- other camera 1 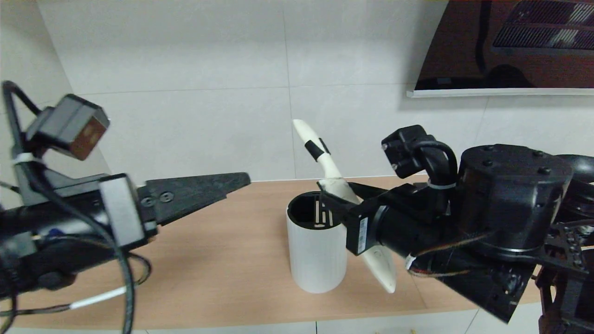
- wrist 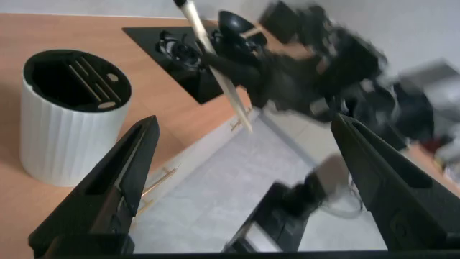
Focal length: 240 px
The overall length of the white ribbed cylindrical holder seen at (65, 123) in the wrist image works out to 0.232 m.
